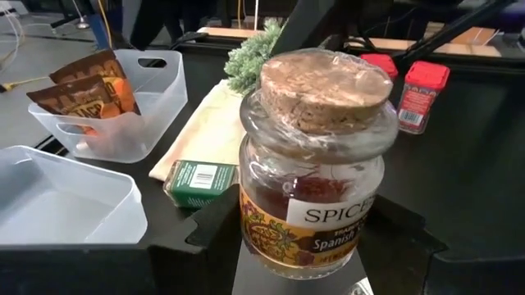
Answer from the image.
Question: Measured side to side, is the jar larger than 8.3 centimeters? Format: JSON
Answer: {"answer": false}

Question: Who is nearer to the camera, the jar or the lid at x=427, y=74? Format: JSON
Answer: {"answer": "jar"}

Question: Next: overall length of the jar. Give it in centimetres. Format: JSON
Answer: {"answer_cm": 6.9}

